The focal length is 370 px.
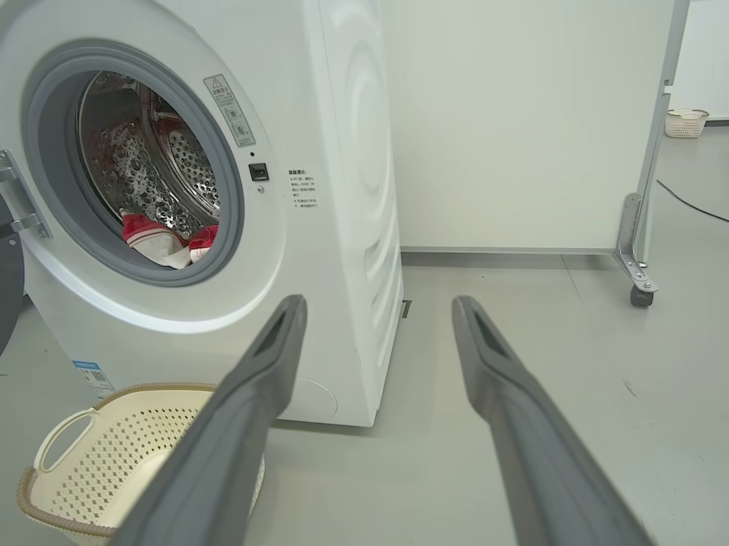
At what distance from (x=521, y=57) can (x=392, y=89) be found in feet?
0.95

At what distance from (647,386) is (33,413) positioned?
130.1 centimetres

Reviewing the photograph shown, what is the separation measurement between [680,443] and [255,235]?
29.53 inches

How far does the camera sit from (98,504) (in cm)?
54.0

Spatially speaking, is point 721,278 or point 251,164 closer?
point 251,164

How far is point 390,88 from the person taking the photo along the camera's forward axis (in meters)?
0.93

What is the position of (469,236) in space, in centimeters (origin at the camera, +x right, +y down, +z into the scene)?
(29.9, -10.7, 108.8)

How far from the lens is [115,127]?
2.134ft

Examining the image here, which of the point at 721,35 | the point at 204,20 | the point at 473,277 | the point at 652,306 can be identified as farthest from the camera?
the point at 721,35

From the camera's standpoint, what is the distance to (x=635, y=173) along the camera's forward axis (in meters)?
0.92

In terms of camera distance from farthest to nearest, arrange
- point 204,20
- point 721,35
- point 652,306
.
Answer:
point 721,35 > point 652,306 > point 204,20

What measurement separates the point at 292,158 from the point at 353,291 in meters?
0.19

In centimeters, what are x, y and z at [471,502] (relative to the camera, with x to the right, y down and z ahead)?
(16.0, 34.4, 53.9)

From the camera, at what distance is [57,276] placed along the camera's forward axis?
1.987 feet

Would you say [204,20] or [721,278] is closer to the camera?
[204,20]

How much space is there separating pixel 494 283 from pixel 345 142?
0.76 m

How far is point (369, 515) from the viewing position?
1.759 feet

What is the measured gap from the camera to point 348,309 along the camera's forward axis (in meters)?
0.53

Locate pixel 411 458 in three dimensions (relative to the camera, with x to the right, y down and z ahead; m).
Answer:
(0.078, 0.314, 0.617)

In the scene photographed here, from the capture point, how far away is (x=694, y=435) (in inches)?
23.30

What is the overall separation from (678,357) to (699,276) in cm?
40.7

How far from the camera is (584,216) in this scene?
3.280 feet

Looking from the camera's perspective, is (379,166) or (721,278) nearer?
(379,166)
